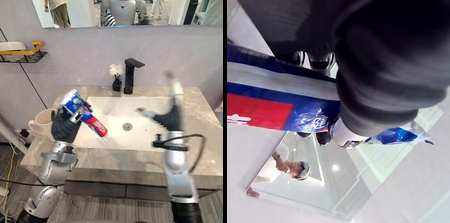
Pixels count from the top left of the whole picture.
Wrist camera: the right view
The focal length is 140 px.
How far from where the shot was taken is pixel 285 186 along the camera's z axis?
624 millimetres

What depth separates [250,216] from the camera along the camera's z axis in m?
0.63

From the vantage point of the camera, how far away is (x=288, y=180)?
2.035 feet

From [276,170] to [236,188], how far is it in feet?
0.53

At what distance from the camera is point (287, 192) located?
64.1cm

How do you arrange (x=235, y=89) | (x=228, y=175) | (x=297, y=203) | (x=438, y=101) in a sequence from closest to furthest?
1. (x=438, y=101)
2. (x=235, y=89)
3. (x=228, y=175)
4. (x=297, y=203)

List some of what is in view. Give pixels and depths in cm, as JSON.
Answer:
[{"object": "tube", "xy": [244, 95], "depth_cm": 8.6}]

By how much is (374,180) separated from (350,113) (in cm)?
83.4

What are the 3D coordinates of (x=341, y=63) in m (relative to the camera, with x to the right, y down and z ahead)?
(0.001, -0.021, 0.061)

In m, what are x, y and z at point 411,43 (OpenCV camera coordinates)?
(0.022, -0.021, 0.044)

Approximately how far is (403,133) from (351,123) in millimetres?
58

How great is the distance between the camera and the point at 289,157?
1.909ft

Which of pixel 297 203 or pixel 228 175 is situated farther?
pixel 297 203

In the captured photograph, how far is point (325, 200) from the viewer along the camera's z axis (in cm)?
74.7

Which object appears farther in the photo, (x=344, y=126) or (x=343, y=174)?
(x=343, y=174)

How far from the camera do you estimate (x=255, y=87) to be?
0.290ft

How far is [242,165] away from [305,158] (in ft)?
0.77

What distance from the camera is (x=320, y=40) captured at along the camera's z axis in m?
0.08
